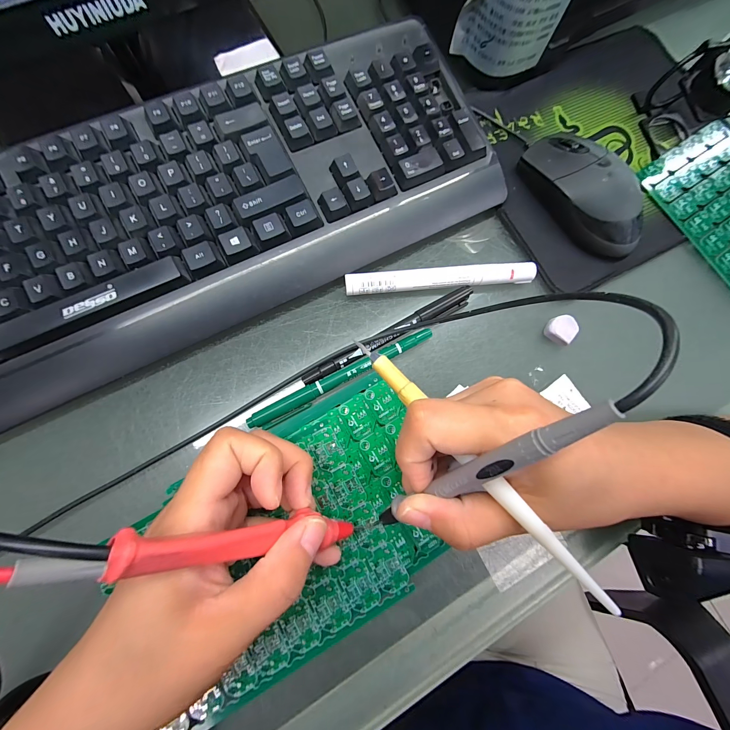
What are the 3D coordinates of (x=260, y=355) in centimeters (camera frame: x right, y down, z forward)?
(-7.5, -0.7, 21.9)

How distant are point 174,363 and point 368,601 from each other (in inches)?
7.78

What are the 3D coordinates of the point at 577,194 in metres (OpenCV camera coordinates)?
(0.159, -0.127, 0.229)

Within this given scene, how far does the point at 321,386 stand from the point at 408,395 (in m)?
0.078

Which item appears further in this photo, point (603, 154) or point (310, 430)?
point (603, 154)

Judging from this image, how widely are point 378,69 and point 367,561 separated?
1.108ft

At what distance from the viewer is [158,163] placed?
20.0 centimetres

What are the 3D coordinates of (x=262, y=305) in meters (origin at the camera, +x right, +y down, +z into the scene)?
(-0.072, -0.041, 0.215)

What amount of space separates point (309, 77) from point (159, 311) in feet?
0.642

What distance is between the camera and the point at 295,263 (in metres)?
0.214

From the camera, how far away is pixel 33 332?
0.182 m

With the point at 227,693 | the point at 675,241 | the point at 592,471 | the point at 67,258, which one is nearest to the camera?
the point at 592,471

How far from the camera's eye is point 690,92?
0.243m

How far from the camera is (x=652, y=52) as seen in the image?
0.987ft

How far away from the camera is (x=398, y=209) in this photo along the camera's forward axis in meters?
0.225

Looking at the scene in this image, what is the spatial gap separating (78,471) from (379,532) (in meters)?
0.194

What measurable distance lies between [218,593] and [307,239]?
0.204 meters

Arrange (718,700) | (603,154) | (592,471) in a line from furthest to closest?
(718,700), (603,154), (592,471)

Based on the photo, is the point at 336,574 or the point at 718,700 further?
the point at 718,700

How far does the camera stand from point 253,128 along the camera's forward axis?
0.687 ft

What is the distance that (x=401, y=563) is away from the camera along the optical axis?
0.183m

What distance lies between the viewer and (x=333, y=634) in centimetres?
17.3

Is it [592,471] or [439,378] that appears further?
[439,378]
